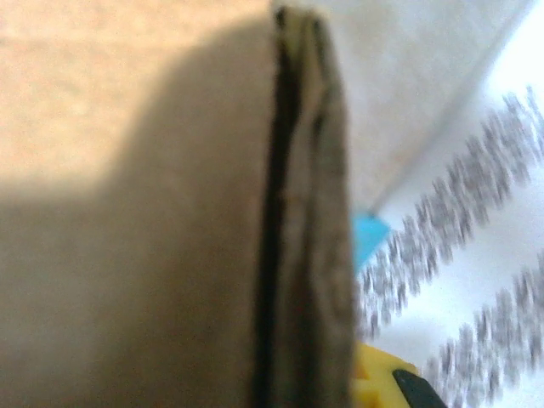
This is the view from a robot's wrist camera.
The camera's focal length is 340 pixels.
The point at column 512, row 391 lies at roughly 0.362 metres from the camera.
Depth-wise, of the point at column 422, row 366 and the point at column 1, row 104, the nearer is the point at column 1, row 104.
Out of the point at column 478, row 211 and the point at column 405, row 41, closest to the camera is the point at column 405, row 41.
For the point at column 518, row 331 versus the point at column 450, row 29, closer to the camera is the point at column 450, row 29.
